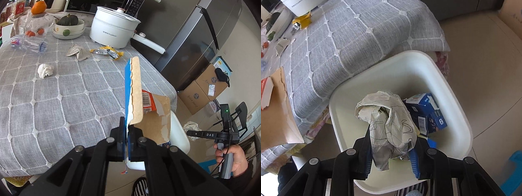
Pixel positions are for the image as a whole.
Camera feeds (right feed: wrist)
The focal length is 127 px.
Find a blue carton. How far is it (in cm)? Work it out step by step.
Position in the image: (430, 113)
Endpoints: (415, 94), (435, 131)
Size in pixels = √((435 - 415)² + (131 - 94)²) = 42 px
Real size ≈ 10.3 cm
Depth = focal length · real size / size in pixels = 127 · 10.3 / 42 = 31.1 cm
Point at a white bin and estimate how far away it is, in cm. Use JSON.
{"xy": [458, 115], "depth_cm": 18.6}
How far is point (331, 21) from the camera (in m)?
0.254
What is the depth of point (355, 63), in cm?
20.6
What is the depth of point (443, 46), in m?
0.237
